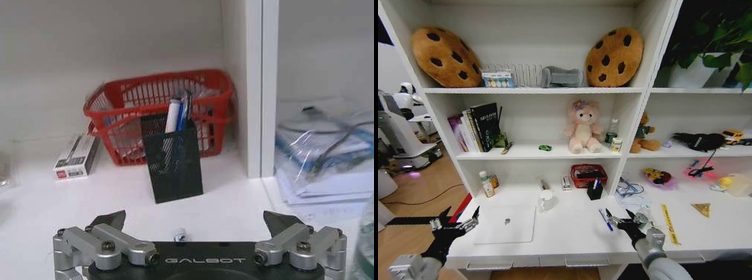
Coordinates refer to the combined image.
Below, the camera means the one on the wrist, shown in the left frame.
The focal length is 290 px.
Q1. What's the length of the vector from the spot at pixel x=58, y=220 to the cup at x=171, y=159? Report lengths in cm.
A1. 18.7 cm

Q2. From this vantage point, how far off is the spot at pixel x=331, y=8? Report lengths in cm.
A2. 56.2 cm

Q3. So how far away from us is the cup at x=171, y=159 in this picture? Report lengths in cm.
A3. 39.2 cm

